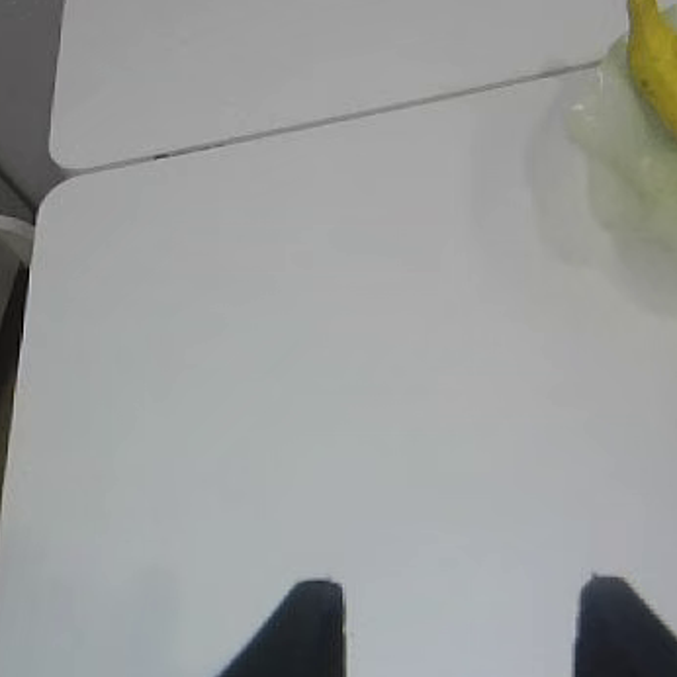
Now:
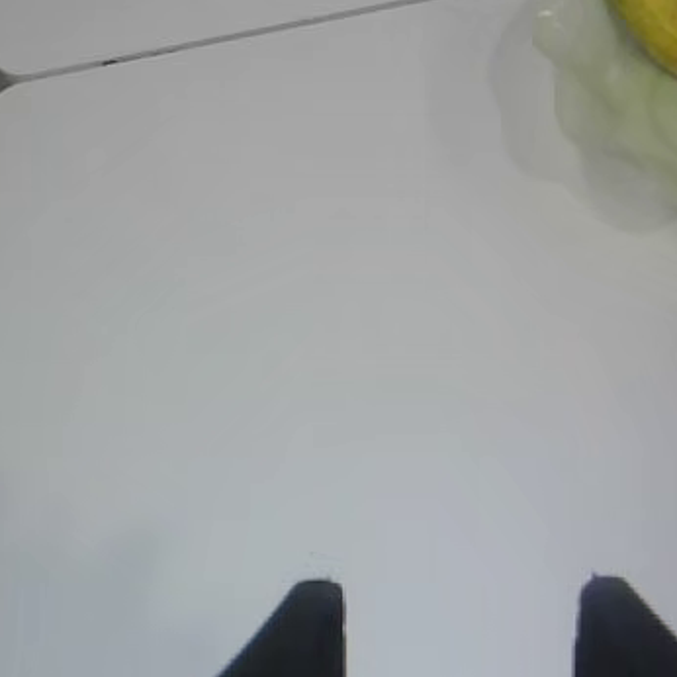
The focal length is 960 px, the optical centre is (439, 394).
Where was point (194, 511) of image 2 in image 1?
[235, 593]
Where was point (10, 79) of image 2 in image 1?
[67, 172]
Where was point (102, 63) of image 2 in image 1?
[154, 157]
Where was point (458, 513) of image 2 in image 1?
[497, 596]
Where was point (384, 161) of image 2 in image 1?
[422, 248]
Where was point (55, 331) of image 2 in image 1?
[104, 414]
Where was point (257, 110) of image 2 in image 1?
[300, 200]
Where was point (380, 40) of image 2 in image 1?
[418, 132]
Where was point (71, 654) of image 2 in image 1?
out of view
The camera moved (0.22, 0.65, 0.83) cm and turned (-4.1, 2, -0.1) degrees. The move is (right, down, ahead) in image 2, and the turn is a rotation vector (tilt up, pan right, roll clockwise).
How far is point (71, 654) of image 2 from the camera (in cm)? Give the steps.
Match in image 1: out of view, so can't triangulate
Estimated depth: about 47.9 cm
